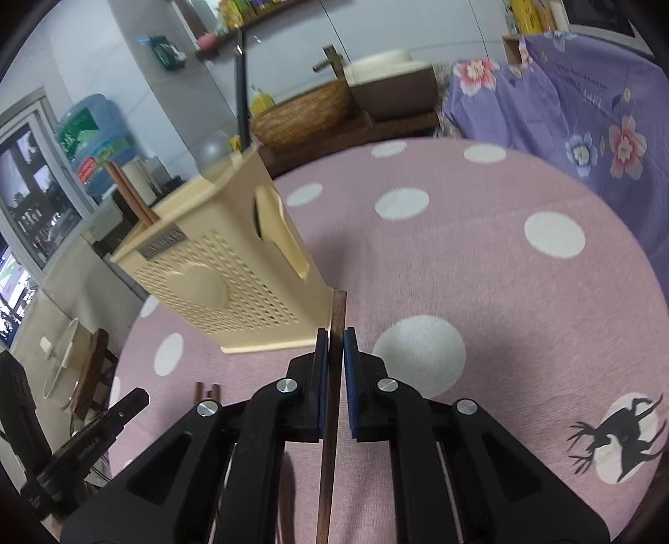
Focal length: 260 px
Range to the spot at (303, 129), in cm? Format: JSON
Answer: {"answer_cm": 66.6}
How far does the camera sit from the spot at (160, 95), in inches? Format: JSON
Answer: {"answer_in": 23.5}
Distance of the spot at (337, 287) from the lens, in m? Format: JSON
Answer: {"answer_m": 0.254}
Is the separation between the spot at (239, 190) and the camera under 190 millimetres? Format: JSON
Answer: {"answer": true}
